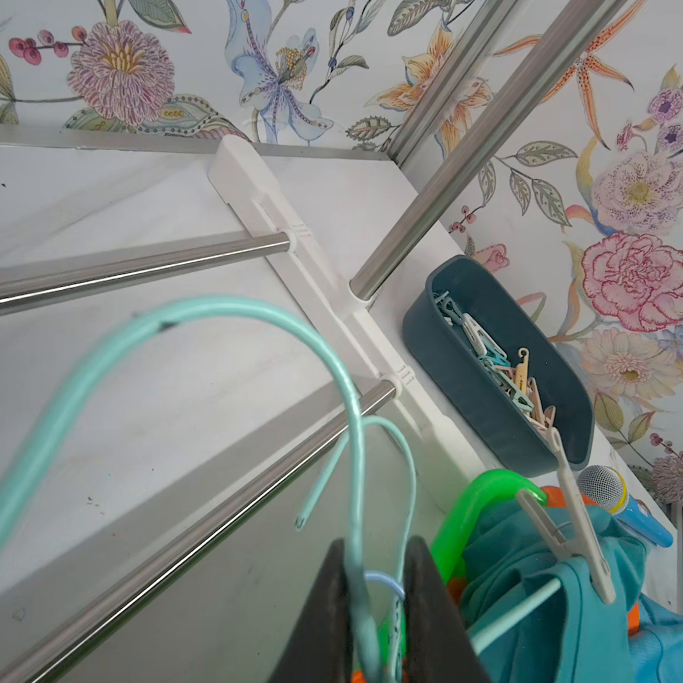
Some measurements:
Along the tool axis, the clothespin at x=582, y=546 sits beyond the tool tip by 65 millimetres.
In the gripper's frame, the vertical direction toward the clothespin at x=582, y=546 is down.
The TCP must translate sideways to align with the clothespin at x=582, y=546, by 98 millimetres to the right.
